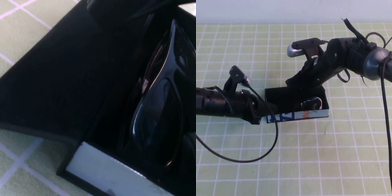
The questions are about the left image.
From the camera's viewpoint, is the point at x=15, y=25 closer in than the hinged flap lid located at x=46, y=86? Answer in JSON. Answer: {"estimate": false}
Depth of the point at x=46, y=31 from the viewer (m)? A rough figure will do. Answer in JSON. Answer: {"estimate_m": 0.19}
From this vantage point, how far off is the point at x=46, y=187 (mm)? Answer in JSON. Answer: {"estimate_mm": 124}
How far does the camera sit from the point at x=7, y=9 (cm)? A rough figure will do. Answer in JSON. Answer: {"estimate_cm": 19}
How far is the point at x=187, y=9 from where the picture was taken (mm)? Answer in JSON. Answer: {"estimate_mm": 324}
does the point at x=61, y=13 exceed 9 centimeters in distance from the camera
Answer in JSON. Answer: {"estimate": true}
